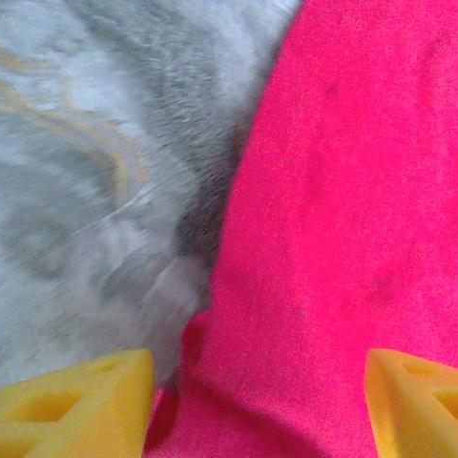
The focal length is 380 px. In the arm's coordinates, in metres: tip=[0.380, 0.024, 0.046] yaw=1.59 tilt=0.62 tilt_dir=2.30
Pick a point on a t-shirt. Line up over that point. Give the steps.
T-shirt: at (402, 191)
Where the gripper would land: (226, 344)
Gap right in the image ≈ 0.078 m
Gap up in the image ≈ 0.047 m
Image right, in the arm's axes = (cos(yaw), sin(yaw)) = (cos(1.59), sin(1.59)) = (-0.019, 1.000)
Image up, in the arm's axes = (-sin(yaw), cos(yaw)) = (-1.000, -0.019)
Move = gap right × image right + gap up × image up = 0.078 × (-0.019, 1.000) + 0.047 × (-1.000, -0.019) = (-0.048, 0.077) m
New position = tip + move = (0.380, 0.024) + (-0.048, 0.077) = (0.332, 0.101) m
Length of the move = √((-0.048)² + 0.077²) = 0.091 m
Lined up before the move (within 0.02 m)? 0.091 ≥ 0.02, so no
